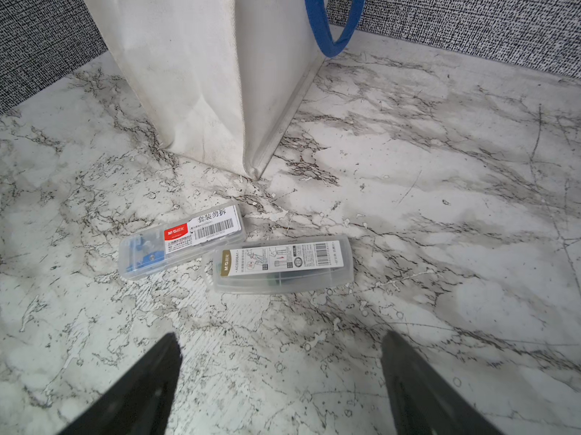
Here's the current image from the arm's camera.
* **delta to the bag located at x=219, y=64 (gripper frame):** 0.055 m to the left, 0.100 m up, 0.181 m forward
